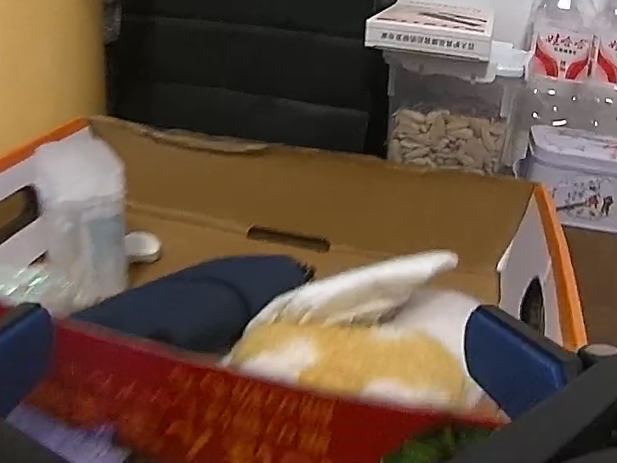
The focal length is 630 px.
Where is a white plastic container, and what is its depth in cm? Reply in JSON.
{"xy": [82, 219], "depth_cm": 32.5}
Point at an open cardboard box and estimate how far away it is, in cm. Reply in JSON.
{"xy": [345, 177], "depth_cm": 41.2}
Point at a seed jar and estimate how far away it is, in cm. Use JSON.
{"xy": [447, 117], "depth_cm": 50.0}
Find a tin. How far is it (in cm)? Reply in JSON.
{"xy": [587, 189], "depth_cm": 46.5}
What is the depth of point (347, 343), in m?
0.24
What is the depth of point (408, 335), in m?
0.25
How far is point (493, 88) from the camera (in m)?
0.47
